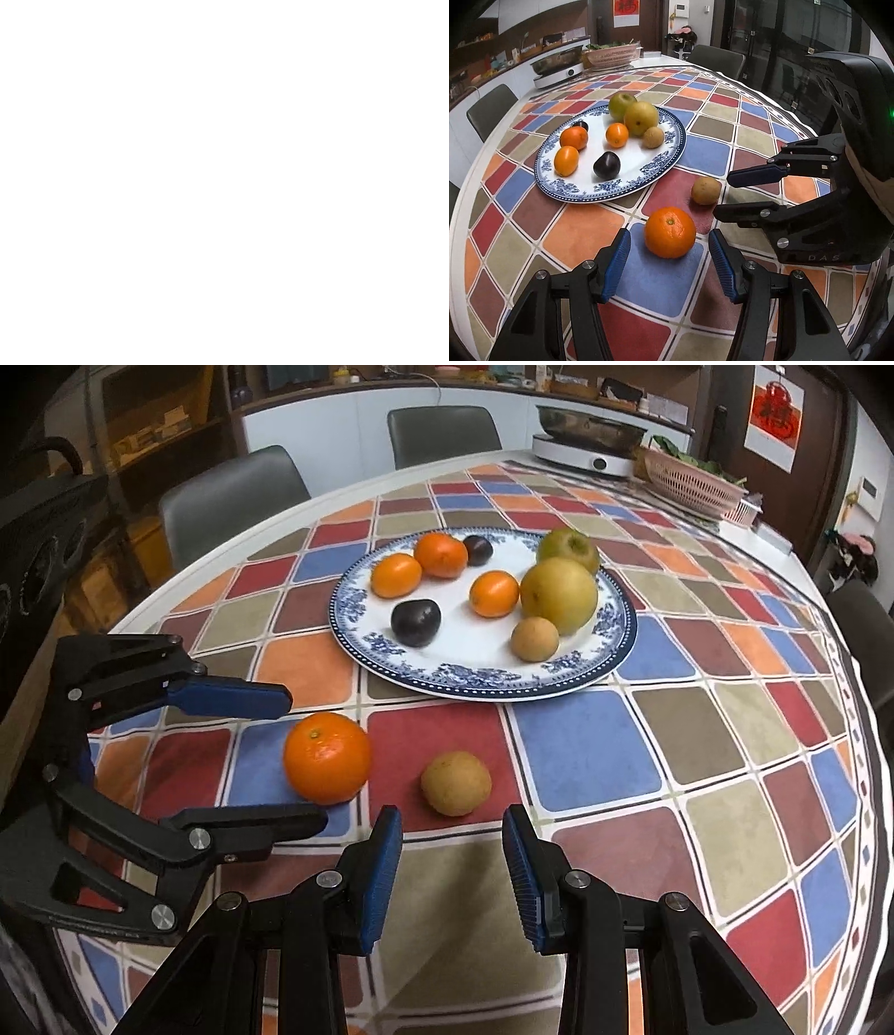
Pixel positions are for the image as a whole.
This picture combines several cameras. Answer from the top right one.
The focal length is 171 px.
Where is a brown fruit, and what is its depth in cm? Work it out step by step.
Pixel: (706, 190)
Edge pixels: (691, 188), (720, 194)
Span in pixels = √((720 − 691)² + (194 − 188)²) = 30 px
Actual span ≈ 2.8 cm
Depth = focal length × actual span / span in pixels = 171 × 2.8 / 30 = 16.0 cm
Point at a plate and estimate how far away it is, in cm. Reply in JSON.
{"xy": [672, 164], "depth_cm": 17.8}
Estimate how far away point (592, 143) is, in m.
0.219
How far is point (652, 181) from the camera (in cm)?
16.4
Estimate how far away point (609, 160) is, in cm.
16.6
